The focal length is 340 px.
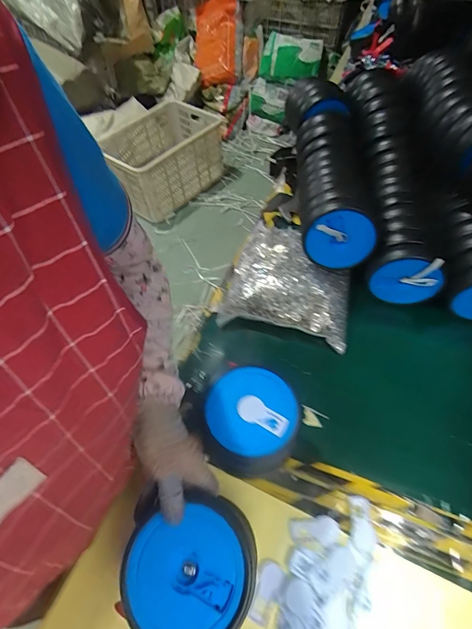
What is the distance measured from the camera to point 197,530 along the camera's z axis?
35.1 centimetres

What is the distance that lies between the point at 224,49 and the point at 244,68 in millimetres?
175

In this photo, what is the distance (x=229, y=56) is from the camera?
213.8cm

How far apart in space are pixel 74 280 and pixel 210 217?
174.3cm

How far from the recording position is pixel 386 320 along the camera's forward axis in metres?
0.638

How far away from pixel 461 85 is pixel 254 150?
166.8 centimetres

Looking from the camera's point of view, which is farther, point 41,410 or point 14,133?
point 41,410

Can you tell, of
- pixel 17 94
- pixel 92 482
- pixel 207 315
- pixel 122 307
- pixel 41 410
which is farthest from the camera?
pixel 207 315

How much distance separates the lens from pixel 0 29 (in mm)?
168

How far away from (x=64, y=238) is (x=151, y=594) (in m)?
0.345

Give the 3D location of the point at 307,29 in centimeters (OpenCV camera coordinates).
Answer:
(42.7, -170.8, 201.4)

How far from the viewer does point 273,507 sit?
477mm

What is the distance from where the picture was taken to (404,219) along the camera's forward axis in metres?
0.610

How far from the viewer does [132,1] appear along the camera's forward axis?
81.39 inches

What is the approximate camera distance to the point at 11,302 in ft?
0.625

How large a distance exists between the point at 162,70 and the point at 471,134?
2.387 meters

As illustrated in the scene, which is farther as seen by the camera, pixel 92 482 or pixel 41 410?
pixel 92 482

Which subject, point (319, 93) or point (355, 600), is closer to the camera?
point (355, 600)

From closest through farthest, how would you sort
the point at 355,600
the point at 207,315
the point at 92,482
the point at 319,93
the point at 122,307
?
1. the point at 122,307
2. the point at 92,482
3. the point at 355,600
4. the point at 207,315
5. the point at 319,93

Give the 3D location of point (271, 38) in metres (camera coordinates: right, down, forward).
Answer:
(0.220, -1.719, 2.099)

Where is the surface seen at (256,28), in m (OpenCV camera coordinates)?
(0.132, -1.816, 2.137)

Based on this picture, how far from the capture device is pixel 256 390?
44.8 cm

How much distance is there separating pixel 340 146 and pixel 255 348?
0.493m
